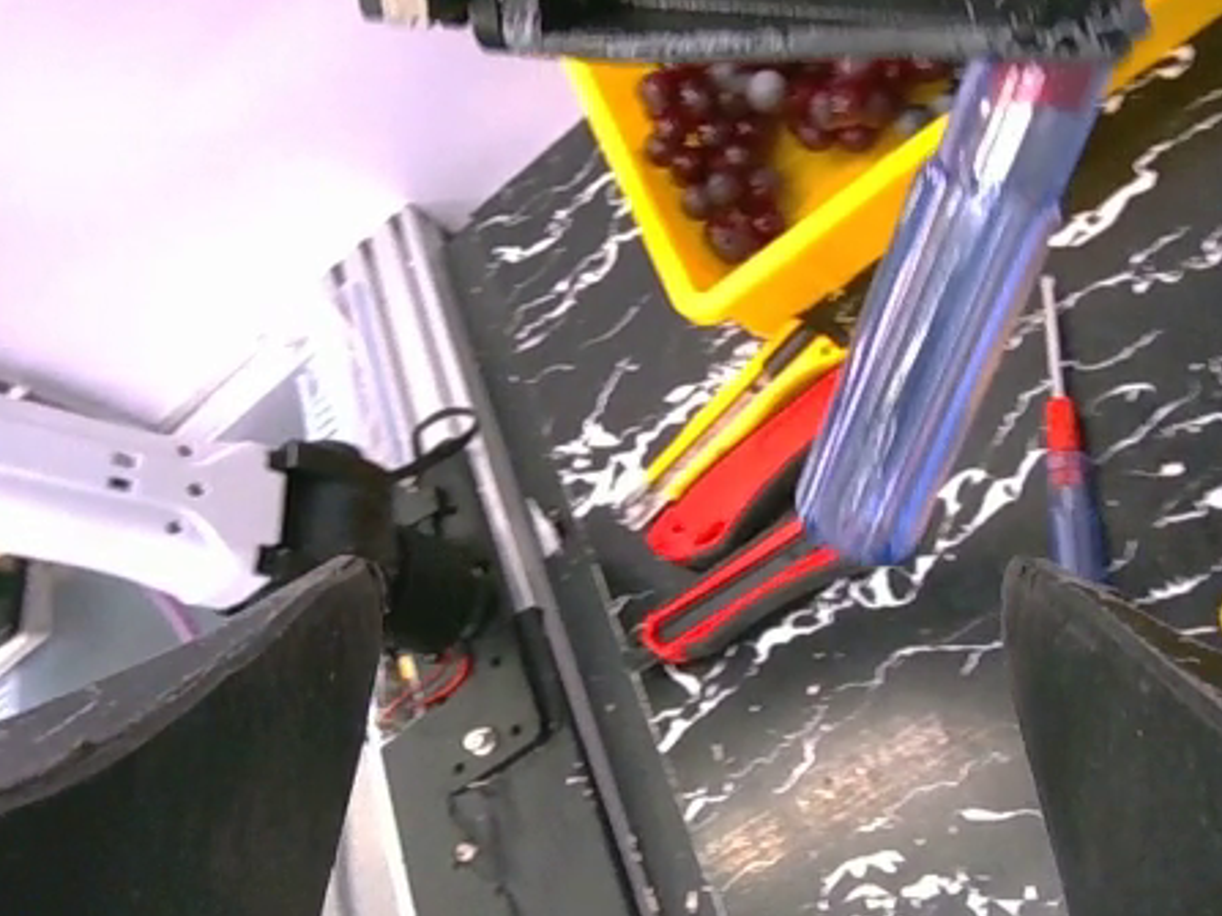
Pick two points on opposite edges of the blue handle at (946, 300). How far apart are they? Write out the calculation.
True span ≈ 2.3 cm
Endpoints: (879, 272), (1010, 327)
Apparent span = √((1010 − 879)² + (327 − 272)²) = 142 px
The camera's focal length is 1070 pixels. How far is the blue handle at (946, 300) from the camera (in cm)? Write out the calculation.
Distance from the camera = focal length × true span ÷ apparent span = 1070 × 2.3 ÷ 142 = 17.3 cm
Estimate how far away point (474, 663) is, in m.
0.568
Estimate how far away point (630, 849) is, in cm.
49.6
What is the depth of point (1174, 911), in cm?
9.3
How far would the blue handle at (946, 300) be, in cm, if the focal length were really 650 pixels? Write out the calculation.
Distance from the camera = focal length × true span ÷ apparent span = 650 × 2.3 ÷ 142 = 10.5 cm
